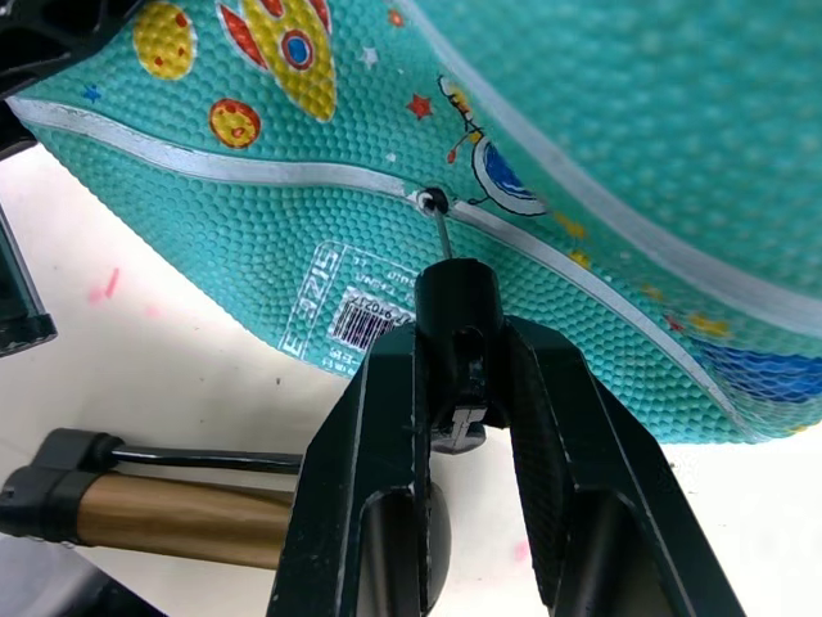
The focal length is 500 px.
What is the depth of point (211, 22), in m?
0.08
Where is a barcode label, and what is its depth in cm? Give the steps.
Position in the image: (364, 318)
Opposite edges: (360, 350), (381, 299)
Size in the image = √((381 − 360)² + (350 − 299)²) = 55 px
Actual size ≈ 1.5 cm
Depth = focal length × actual size / size in the image = 500 × 1.5 / 55 = 13.6 cm
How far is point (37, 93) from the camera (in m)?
0.09
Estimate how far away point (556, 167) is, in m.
0.06
